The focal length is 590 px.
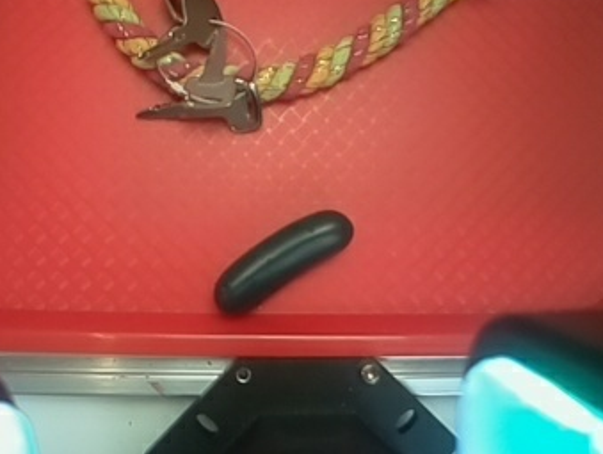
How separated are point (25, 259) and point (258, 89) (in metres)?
0.141

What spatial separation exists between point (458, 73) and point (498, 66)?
22 millimetres

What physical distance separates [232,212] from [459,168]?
0.383 ft

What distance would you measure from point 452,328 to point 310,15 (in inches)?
6.72

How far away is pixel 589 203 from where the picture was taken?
1.011ft

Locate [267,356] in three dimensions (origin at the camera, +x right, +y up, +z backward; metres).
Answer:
(-0.016, -0.061, -0.277)

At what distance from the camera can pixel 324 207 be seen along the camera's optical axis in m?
0.293

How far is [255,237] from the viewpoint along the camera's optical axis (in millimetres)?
290

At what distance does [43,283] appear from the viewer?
27.9 cm

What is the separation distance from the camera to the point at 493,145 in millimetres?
303

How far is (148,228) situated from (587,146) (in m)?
0.229

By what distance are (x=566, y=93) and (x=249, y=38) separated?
6.57 inches

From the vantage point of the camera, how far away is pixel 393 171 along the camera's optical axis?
0.297 metres

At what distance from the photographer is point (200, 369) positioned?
11.49 inches

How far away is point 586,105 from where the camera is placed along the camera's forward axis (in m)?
0.309

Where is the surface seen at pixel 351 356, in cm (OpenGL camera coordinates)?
(2.3, -6.1, -28.0)

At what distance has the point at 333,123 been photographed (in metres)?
0.295

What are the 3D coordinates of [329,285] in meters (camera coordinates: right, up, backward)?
(0.014, -0.029, -0.293)
